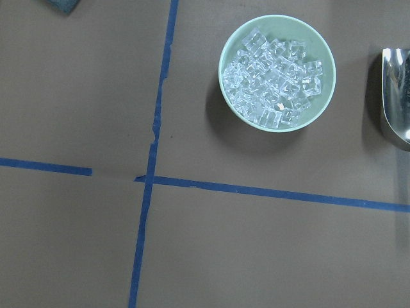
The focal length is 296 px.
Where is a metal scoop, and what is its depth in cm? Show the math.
Position in the image: (397, 96)
Opposite edges: (395, 49), (395, 145)
Span in the image = 145 - 49 = 96 px
Actual span ≈ 13.0 cm
Distance from the camera = focal length × actual span / span in the image = 296 × 13.0 / 96 = 40.1 cm
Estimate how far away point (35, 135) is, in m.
0.370
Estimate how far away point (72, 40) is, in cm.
38.0
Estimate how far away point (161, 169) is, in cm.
37.7
